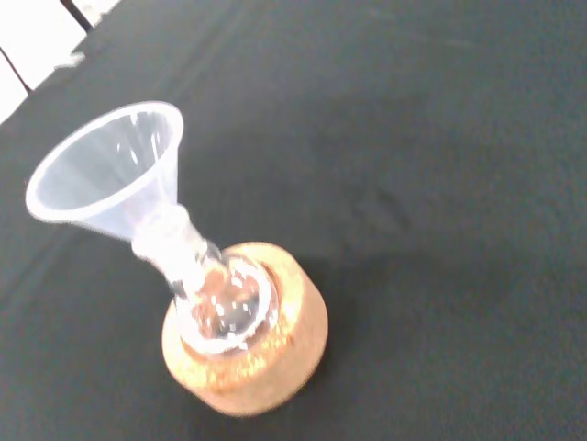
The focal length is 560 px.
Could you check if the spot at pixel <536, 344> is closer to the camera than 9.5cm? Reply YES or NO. NO
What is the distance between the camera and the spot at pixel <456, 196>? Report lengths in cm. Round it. 30cm
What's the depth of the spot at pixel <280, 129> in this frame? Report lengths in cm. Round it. 41cm
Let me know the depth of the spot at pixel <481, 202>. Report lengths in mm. 290mm
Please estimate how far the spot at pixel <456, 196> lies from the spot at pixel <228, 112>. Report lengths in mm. 217mm
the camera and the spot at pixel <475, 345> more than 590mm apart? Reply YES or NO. NO
